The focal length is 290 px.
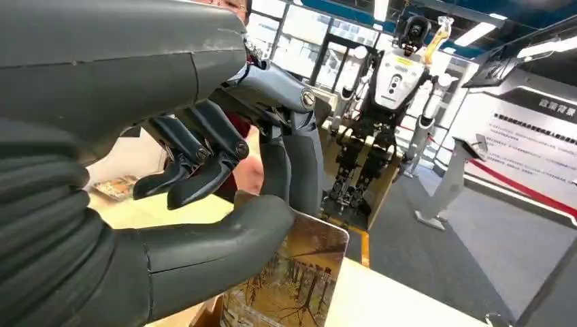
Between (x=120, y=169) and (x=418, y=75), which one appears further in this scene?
(x=418, y=75)

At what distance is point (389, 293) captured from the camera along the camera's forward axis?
0.523m

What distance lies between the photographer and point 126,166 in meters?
0.587

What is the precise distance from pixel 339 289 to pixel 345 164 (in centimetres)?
154.5

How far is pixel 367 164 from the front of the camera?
1968 mm

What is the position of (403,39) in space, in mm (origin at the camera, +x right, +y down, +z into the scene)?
(638, -726, 1680)

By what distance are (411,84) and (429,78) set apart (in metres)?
0.115

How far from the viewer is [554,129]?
371.3cm

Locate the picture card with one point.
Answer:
(292, 279)

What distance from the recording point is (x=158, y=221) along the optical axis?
1.664 ft

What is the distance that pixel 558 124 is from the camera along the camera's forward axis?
12.068 ft

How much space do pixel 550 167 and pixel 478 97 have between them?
50.88 inches

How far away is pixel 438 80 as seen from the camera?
5.455 ft

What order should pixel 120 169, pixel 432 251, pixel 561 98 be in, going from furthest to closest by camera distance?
1. pixel 561 98
2. pixel 432 251
3. pixel 120 169

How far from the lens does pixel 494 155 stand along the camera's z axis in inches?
156.44

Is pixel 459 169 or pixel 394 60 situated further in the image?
pixel 459 169

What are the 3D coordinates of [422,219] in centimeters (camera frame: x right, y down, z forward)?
(119.2, 50.3, 268.4)

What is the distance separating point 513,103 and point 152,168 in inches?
180.92
